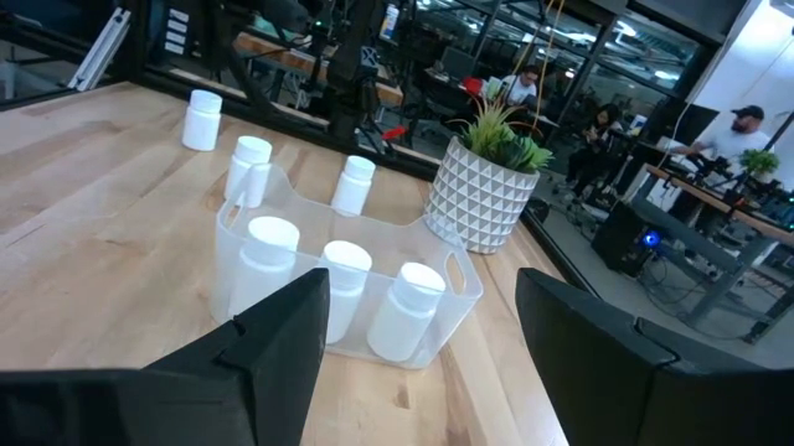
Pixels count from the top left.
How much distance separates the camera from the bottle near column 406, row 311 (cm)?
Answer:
28.9 cm
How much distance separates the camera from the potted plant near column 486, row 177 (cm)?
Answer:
51.0 cm
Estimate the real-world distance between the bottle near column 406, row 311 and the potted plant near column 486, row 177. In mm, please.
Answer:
275 mm
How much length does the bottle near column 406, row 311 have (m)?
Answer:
0.078 m
